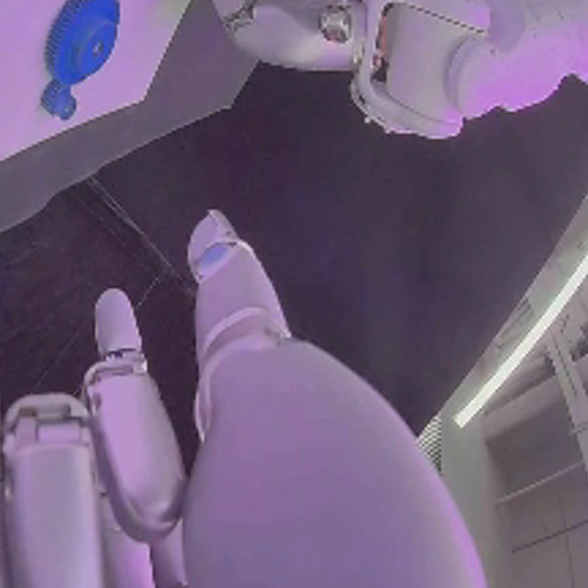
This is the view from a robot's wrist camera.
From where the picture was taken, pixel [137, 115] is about 0.402 meters away.
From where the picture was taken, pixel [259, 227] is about 1.057 meters away.
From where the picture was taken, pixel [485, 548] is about 1.940 meters away.
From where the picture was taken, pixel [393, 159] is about 0.980 meters away.
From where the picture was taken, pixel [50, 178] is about 0.298 meters away.
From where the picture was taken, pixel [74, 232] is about 0.836 meters away.
